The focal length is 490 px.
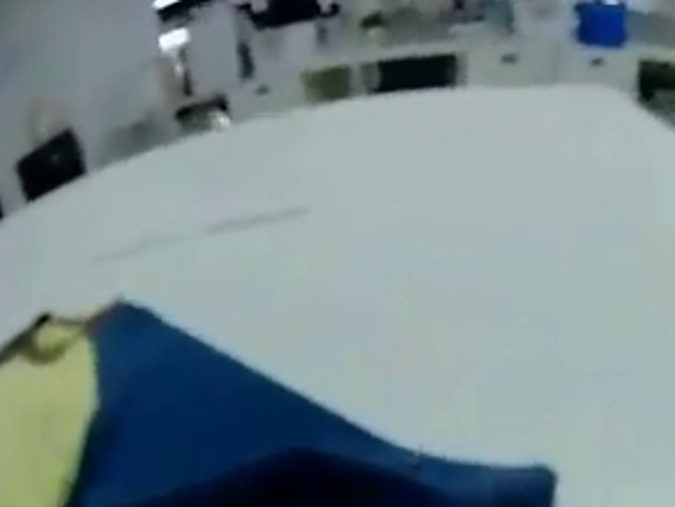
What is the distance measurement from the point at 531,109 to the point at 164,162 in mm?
702

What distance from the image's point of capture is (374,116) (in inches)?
32.73

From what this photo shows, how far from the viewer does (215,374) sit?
0.27 meters

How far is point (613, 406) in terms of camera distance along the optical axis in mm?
180

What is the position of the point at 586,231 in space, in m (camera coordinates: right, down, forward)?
(0.182, -0.022, 0.329)

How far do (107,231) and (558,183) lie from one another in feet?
1.92

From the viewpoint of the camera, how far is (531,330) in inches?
9.49

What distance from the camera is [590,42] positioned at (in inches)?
81.31

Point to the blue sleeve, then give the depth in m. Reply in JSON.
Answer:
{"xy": [298, 464], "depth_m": 0.173}

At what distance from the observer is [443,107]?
2.683 ft

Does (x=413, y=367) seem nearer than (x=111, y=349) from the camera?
Yes

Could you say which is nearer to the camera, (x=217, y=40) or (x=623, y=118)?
(x=623, y=118)

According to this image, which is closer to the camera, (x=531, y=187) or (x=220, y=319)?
(x=220, y=319)

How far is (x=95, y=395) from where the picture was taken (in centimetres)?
28.8

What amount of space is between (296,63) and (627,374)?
2.49 meters

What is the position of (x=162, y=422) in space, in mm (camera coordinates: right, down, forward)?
(-102, 83, 246)

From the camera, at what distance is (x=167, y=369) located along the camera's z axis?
0.29 meters

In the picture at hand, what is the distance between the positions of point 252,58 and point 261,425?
256.1 centimetres
